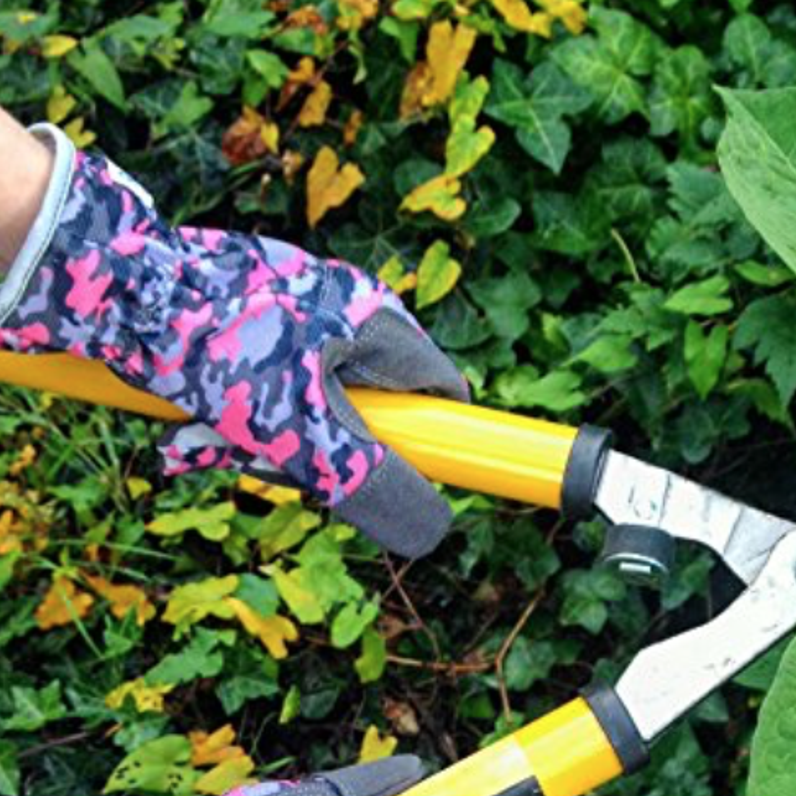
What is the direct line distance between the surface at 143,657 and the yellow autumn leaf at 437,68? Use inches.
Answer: about 12.7 in
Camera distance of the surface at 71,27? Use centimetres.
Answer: about 137.4 cm
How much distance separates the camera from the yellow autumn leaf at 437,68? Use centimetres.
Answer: about 130.3 cm
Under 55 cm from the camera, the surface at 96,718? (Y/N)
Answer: N
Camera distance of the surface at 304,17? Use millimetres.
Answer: about 1325 mm
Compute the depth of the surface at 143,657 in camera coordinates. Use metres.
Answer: about 1.326 m
